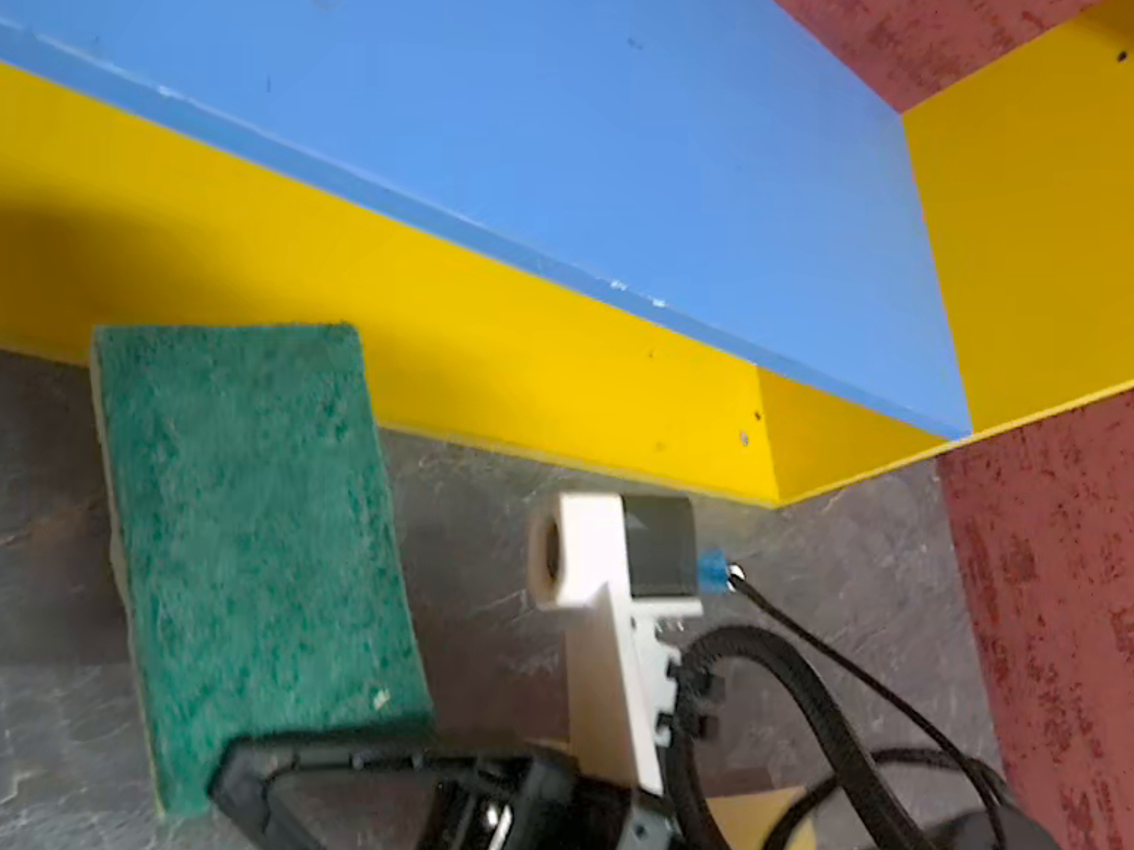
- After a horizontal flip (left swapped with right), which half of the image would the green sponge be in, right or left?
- Right
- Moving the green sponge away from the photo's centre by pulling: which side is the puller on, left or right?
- Left
